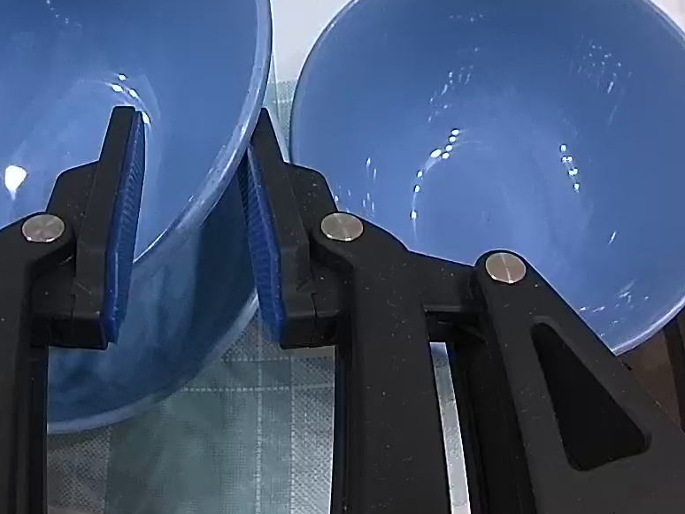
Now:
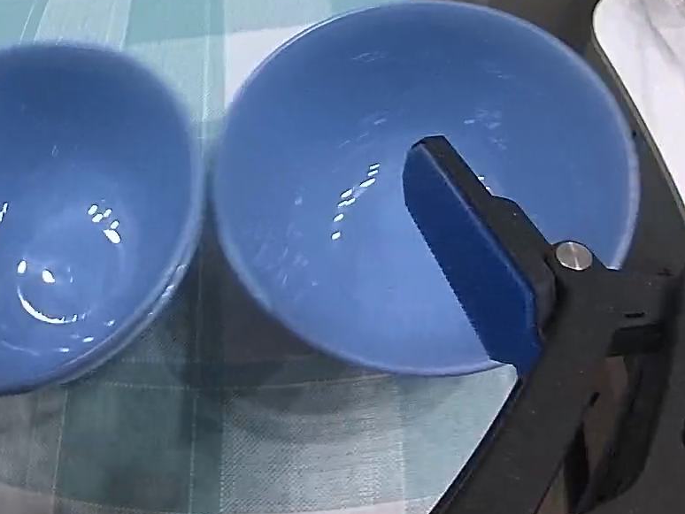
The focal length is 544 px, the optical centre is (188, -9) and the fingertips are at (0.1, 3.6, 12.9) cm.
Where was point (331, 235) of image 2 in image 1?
[410, 210]
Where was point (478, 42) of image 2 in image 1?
out of view
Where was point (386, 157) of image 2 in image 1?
[465, 122]
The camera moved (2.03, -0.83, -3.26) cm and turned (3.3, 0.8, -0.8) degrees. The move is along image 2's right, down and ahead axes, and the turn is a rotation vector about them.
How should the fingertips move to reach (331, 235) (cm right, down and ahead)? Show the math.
Match in image 1: (410, 210)
Lens distortion: too large to triangulate
Estimated depth ≈ 22.1 cm
Right of the camera ≈ 6.5 cm
Down from the camera ≈ 11.0 cm
Offset = (right, down, depth) − fingertips = (6.5, 11.0, 22.1) − (0.1, 3.6, 12.9) = (6.4, 7.4, 9.2) cm
Between the fingers? no
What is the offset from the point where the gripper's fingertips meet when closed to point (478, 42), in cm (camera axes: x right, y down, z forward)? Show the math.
Match in image 1: out of view, so can't triangulate
Estimated depth ≈ 22.7 cm
Right of the camera ≈ 13.5 cm
Down from the camera ≈ 2.3 cm
Offset = (right, down, depth) − fingertips = (13.5, 2.3, 22.7) − (0.1, 3.6, 12.9) = (13.4, -1.3, 9.8) cm
Between the fingers? no
